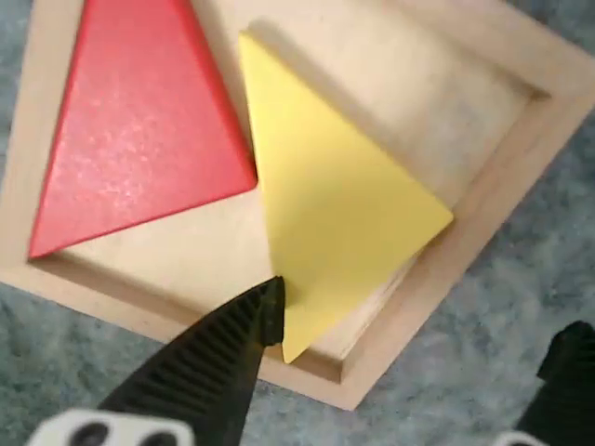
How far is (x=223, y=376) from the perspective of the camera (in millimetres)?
88

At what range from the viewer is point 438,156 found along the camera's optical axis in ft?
0.363

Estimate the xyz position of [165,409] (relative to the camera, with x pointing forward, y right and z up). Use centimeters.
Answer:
(7.8, -2.6, -3.5)

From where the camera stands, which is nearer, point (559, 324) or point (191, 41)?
point (191, 41)

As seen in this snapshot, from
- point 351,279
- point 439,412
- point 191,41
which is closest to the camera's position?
point 191,41

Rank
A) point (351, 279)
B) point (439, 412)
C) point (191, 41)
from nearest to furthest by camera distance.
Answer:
point (191, 41) < point (351, 279) < point (439, 412)

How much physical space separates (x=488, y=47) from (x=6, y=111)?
0.119 m

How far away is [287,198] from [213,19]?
0.047 m

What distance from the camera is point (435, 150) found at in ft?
0.360

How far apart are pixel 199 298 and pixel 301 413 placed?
0.060 m

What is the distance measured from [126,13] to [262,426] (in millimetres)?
139

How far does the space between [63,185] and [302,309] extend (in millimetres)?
76

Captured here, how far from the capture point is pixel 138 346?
140 mm

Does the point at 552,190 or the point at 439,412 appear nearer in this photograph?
the point at 552,190

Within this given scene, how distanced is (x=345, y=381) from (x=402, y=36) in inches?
4.15

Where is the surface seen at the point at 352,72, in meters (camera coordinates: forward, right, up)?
(0.102, 0.011, 0.036)

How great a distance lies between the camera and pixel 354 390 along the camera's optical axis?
141 mm

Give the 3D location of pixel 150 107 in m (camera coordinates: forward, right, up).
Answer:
(0.105, -0.039, 0.029)

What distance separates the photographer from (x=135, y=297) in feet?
0.431

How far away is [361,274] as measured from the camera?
12.4cm

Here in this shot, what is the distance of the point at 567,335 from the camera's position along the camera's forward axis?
9.8 centimetres

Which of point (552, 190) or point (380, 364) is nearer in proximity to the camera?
point (552, 190)

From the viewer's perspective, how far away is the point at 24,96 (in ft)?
0.343
